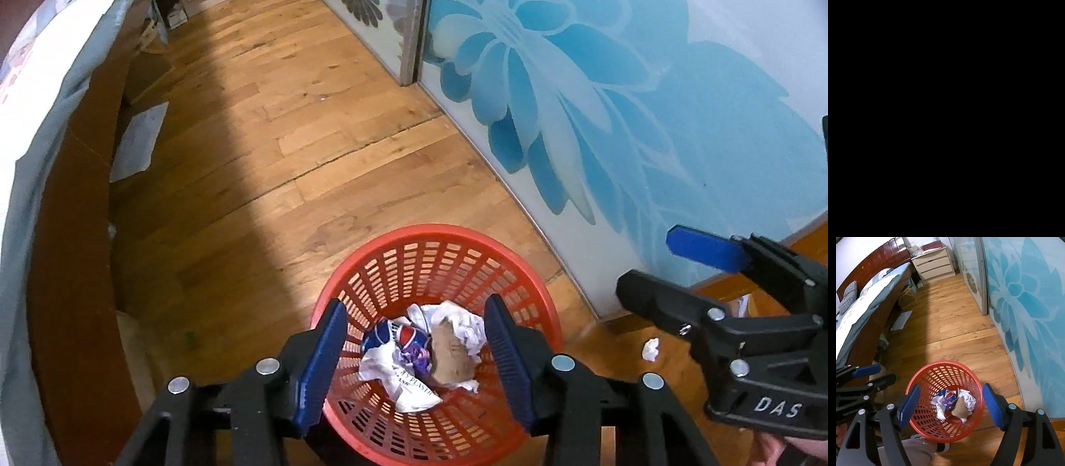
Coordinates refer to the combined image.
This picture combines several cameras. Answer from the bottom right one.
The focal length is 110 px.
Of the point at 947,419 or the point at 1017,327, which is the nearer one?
the point at 1017,327

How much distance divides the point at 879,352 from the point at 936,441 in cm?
88.4

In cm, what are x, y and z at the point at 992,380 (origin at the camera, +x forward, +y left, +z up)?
(52.9, -22.1, -15.0)

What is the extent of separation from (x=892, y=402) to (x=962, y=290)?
3.963 ft

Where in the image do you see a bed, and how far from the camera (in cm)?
(869, 307), 39.0 cm

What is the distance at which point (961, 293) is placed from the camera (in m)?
1.02

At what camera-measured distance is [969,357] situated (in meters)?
0.63

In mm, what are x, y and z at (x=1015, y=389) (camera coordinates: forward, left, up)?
(467, -337, -193)

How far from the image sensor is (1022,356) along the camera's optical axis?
1.292 feet

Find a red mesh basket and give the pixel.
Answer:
(940,432)

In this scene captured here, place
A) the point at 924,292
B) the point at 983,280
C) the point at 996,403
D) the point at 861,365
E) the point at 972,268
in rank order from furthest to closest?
the point at 924,292
the point at 972,268
the point at 983,280
the point at 861,365
the point at 996,403

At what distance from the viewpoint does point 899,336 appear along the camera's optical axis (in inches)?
35.71

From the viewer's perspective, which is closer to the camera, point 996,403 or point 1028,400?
point 996,403

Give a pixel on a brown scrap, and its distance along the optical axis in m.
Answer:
(959, 409), 0.420 m

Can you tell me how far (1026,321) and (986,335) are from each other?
1.222 feet

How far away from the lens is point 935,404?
463 millimetres

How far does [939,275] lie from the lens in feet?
4.32

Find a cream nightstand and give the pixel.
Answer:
[933,263]

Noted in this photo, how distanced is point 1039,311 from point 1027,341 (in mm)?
143

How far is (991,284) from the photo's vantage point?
0.49m

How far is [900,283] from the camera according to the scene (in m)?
0.77
